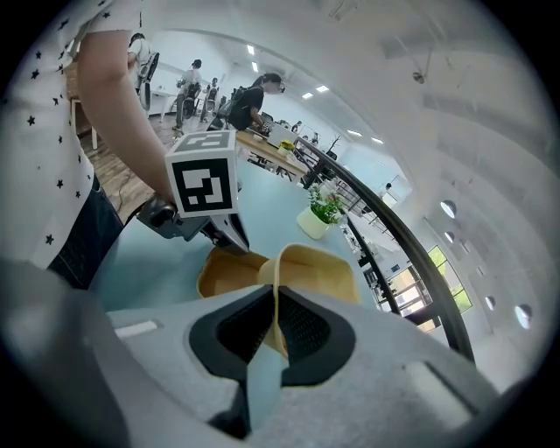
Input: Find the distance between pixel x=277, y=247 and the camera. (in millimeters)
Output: Somewhere near 373 mm.
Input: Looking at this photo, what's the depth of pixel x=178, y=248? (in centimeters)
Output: 22.7 cm, roughly.
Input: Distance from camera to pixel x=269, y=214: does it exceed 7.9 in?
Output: Yes.
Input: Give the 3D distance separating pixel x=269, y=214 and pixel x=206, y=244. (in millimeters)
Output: Looks like 244 mm.
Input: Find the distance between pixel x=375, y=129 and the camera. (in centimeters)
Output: 226.7 cm from the camera.
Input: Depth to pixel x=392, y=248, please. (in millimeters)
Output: It's roughly 4430 mm from the lens.
